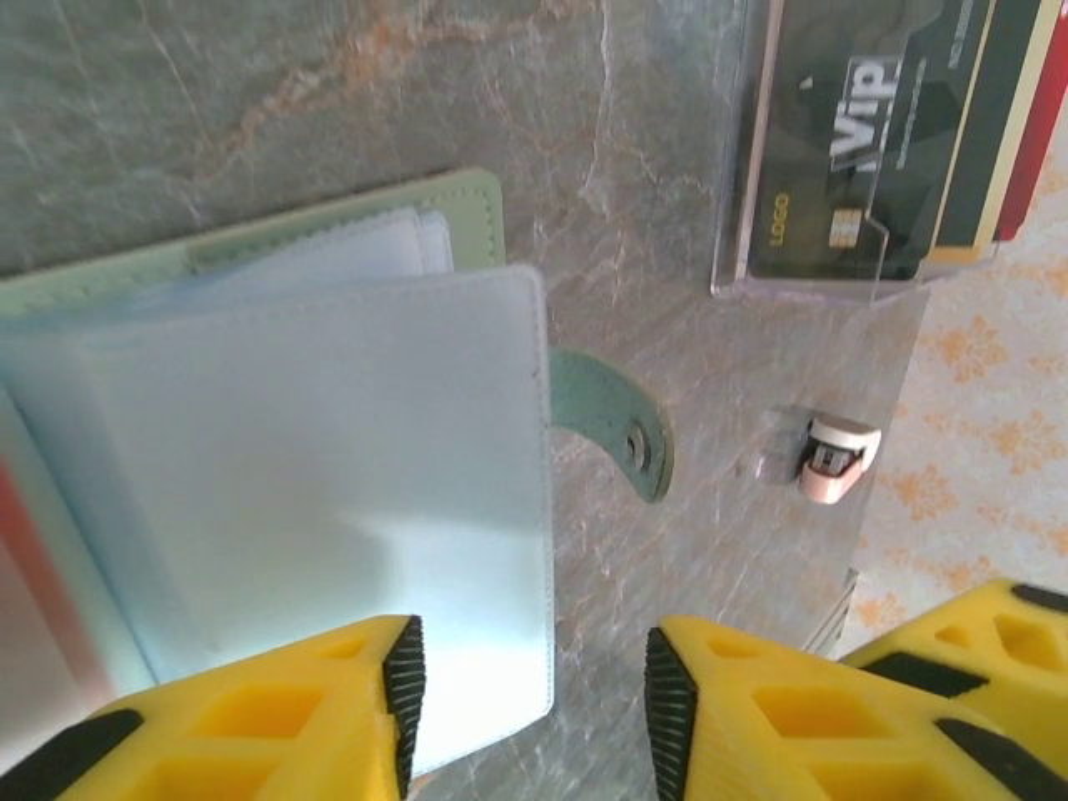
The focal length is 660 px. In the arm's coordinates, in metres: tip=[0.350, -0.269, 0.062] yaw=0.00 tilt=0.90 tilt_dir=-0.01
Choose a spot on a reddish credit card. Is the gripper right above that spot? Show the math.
Reddish credit card: at (1037, 141)
Going straight down, the gripper lands at: (410, 569)
Error right in the image ≈ 0.248 m
Error up in the image ≈ 0.049 m
Image right, in the arm's axes = (cos(yaw), sin(yaw)) = (cos(0.00), sin(0.00)) = (1.000, 0.000)
Image up, in the arm's axes = (-sin(yaw), cos(yaw)) = (0.000, 1.000)
Move = error right × image right + error up × image up = 0.248 × (1.000, 0.000) + 0.049 × (0.000, 1.000) = (0.248, 0.049) m
Target = tip + move = (0.350, -0.269) + (0.248, 0.049) = (0.598, -0.220) m
Distance to move = √(0.248² + 0.049²) = 0.253 m
Lined up (within 0.02 m)? 0.253 ≥ 0.02, so no
